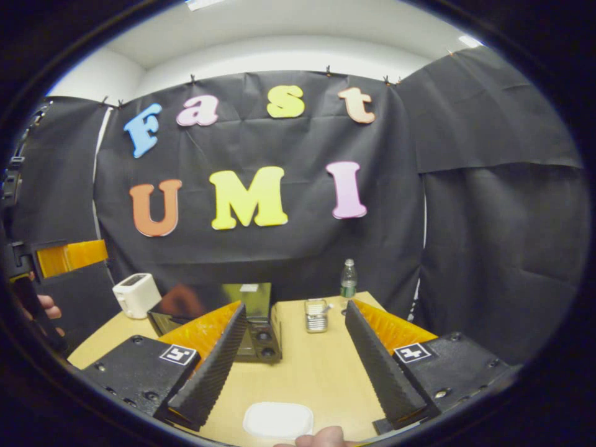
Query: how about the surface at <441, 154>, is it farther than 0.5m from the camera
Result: yes
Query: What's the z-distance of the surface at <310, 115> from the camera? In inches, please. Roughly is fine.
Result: approximately 36in
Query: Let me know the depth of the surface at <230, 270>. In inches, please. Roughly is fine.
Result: approximately 36in
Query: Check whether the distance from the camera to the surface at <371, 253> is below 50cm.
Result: no
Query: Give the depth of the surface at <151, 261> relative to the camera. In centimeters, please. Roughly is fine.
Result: approximately 81cm
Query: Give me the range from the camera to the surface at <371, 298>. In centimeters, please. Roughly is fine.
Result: approximately 76cm
